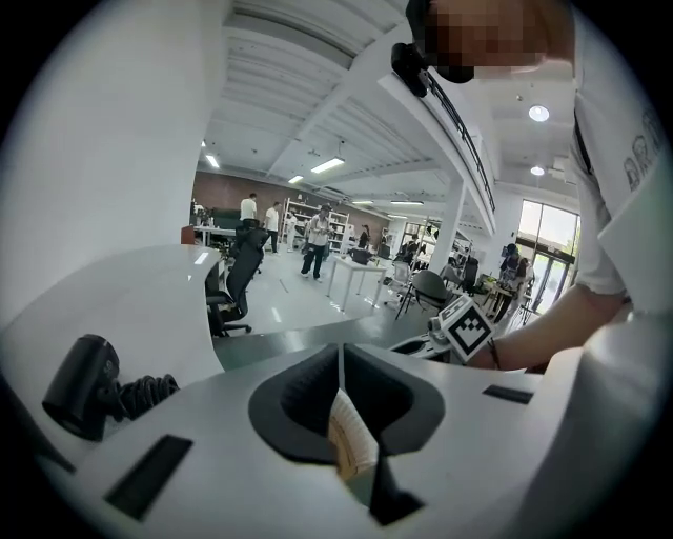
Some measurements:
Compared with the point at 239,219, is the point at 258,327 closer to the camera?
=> yes
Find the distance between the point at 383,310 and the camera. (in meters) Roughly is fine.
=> 2.8 m
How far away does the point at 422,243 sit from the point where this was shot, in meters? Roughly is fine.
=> 3.1 m
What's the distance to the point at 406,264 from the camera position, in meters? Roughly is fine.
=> 2.9 m
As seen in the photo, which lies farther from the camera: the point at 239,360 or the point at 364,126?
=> the point at 364,126
